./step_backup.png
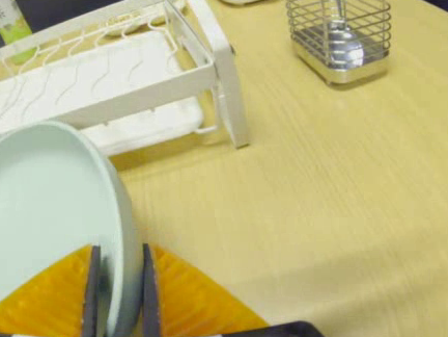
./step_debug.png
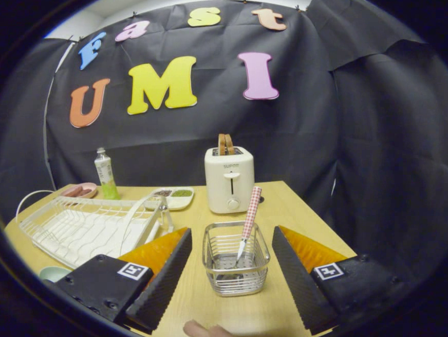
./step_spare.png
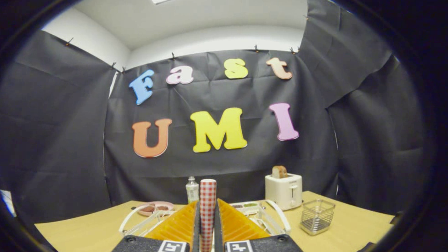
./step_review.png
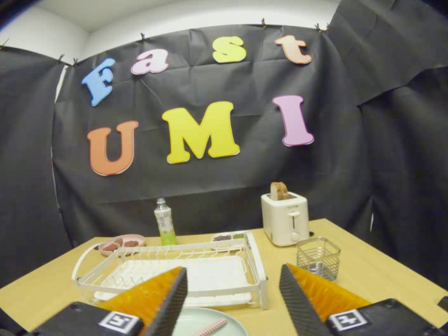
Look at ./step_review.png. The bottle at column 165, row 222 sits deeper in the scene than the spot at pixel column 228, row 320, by 0.43 metres.
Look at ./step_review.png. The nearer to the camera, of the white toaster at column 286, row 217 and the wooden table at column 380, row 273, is the wooden table.
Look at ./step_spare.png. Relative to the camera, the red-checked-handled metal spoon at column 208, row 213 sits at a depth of 0.10 metres.
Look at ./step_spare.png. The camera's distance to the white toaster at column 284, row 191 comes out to 0.51 metres.
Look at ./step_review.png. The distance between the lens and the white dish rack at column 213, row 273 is 0.45 metres.
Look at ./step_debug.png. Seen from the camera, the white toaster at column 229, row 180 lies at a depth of 0.38 metres.
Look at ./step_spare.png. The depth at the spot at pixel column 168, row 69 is 1.14 metres.
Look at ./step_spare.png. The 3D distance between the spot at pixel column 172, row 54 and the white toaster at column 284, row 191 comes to 1.47 metres.
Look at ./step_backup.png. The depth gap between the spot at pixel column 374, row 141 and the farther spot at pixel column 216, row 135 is 0.04 metres.
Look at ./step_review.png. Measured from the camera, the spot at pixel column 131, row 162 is 0.94 metres away.
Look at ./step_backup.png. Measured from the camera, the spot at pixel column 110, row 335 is 0.10 metres away.
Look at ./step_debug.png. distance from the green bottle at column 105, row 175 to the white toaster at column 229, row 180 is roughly 0.43 metres
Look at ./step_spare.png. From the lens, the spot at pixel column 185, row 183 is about 0.81 metres away.
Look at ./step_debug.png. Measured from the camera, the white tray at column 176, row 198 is 0.53 metres away.
